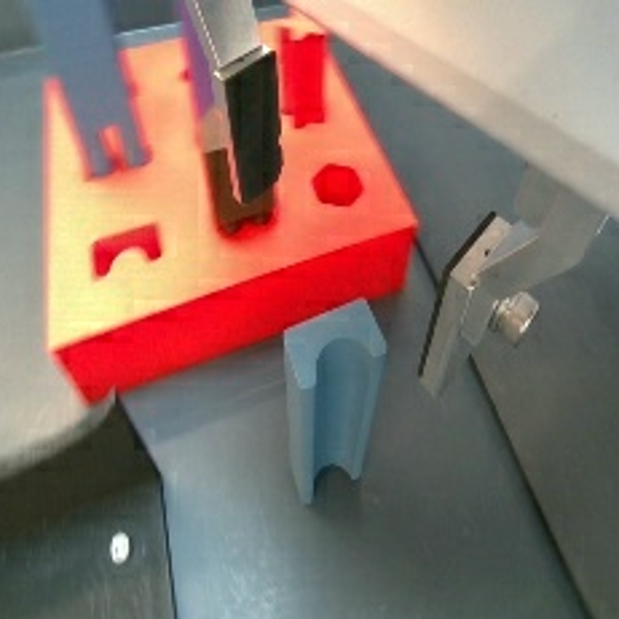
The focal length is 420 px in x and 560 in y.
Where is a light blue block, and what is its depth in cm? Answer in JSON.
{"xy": [79, 38], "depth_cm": 23.6}
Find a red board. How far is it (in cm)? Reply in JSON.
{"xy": [143, 285], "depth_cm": 24.7}
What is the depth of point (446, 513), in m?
0.243
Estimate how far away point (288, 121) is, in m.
0.320
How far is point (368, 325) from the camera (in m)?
0.175
